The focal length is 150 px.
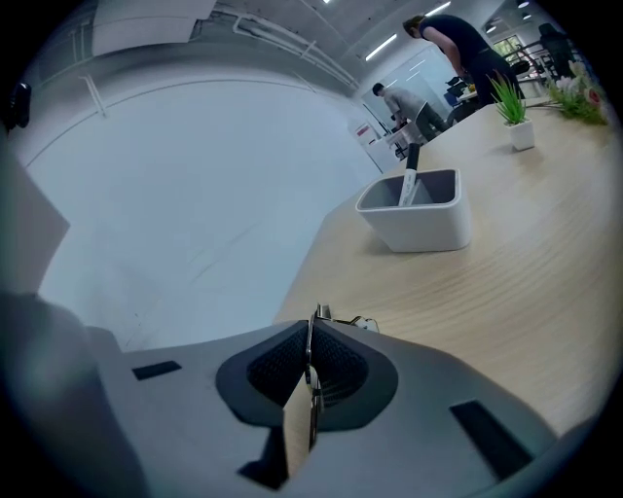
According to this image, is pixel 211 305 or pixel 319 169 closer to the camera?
pixel 211 305

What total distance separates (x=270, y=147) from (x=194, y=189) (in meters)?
0.542

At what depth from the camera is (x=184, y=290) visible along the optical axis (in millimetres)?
378

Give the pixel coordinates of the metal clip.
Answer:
(309, 346)

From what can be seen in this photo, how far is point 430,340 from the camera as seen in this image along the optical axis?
92 millimetres

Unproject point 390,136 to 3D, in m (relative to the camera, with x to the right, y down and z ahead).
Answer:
(1.415, -1.976, 2.023)

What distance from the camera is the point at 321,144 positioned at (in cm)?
117.1

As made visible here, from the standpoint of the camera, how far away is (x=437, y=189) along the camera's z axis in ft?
0.528

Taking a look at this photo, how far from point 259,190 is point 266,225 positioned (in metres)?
0.187

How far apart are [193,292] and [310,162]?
102.3cm

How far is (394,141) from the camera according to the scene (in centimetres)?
205.8

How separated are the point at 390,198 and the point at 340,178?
41.83 inches

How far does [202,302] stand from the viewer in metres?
0.403

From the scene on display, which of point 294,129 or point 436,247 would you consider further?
point 294,129

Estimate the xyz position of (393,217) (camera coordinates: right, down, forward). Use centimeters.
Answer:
(9.8, -3.7, 15.8)

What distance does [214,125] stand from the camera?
0.590m

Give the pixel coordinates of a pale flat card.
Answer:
[295,432]

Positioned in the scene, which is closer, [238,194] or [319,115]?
[238,194]

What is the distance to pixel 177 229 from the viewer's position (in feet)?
1.345
